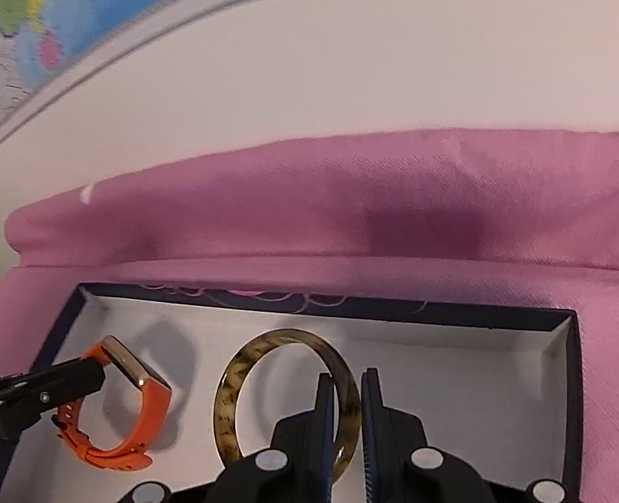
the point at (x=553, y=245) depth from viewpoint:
19 cm
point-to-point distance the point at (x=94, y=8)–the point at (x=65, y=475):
30 cm
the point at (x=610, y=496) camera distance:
9 cm
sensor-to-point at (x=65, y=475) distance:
18 cm
